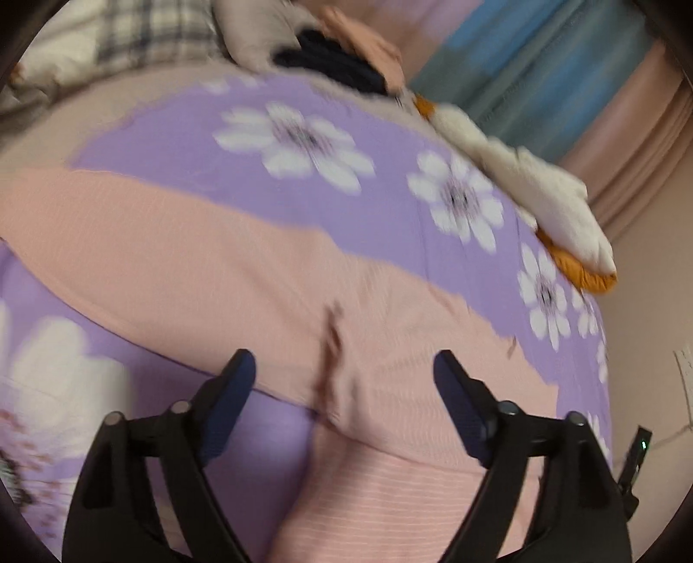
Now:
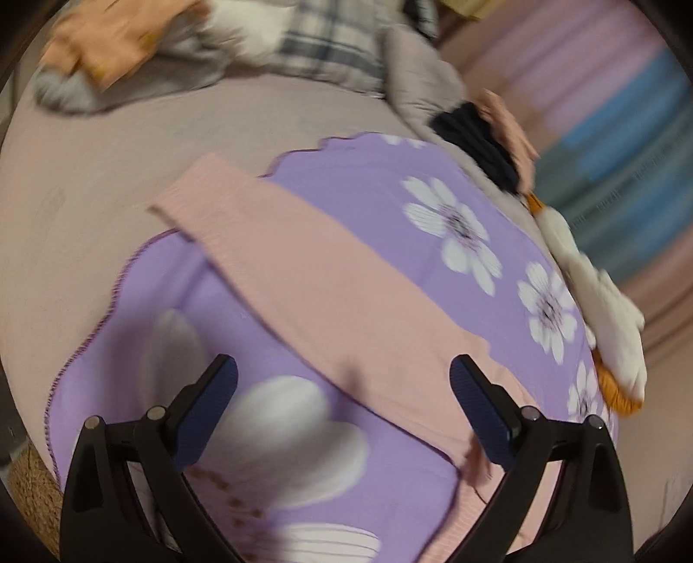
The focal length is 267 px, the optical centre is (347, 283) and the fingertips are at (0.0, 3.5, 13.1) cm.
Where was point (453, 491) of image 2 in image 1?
[305, 440]
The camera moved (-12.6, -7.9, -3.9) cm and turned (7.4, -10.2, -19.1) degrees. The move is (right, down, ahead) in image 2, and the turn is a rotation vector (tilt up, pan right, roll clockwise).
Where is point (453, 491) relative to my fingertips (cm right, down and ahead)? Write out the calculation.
Match in image 1: (305, 440)
Lens distortion: too large to triangulate
Depth by eye ~ 16.5 cm
Right of the camera ~ 9.3 cm
Down from the camera ~ 18.1 cm
From the fingertips = (right, down, depth) - fingertips = (9.3, 18.1, 16.5) - (0.0, 3.5, 13.1) = (9.3, 14.6, 3.4) cm
Between the fingers? no
